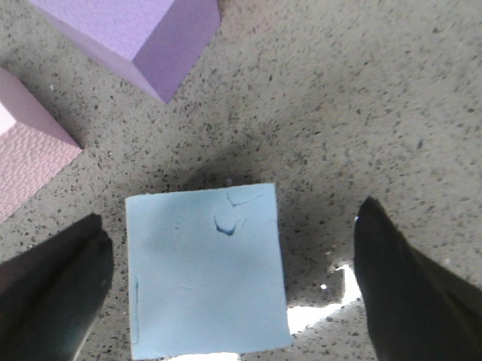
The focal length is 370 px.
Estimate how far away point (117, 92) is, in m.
0.218
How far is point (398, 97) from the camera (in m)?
0.211
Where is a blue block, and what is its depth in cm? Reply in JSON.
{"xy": [206, 285], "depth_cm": 13.9}
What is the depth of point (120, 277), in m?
0.200
